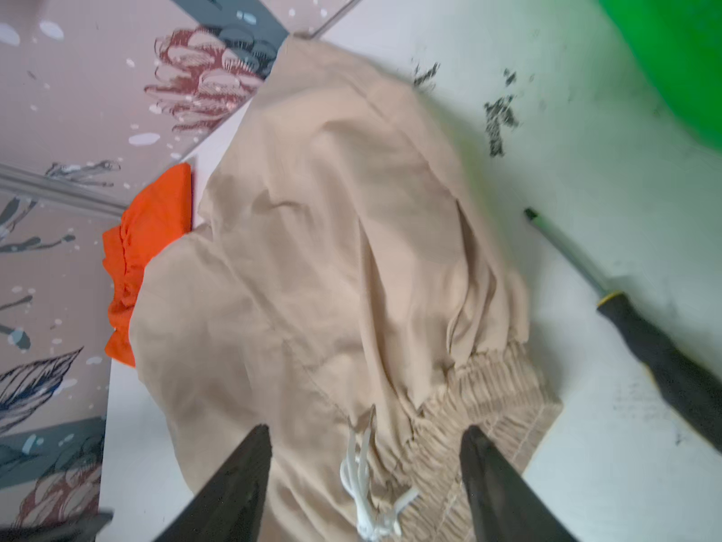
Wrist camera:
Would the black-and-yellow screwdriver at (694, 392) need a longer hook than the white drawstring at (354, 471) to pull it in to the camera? no
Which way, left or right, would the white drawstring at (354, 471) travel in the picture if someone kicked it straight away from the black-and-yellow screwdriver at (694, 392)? left
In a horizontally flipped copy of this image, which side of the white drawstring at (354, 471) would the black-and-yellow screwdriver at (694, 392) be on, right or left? left
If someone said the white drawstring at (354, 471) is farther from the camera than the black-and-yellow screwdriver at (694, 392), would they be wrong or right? right
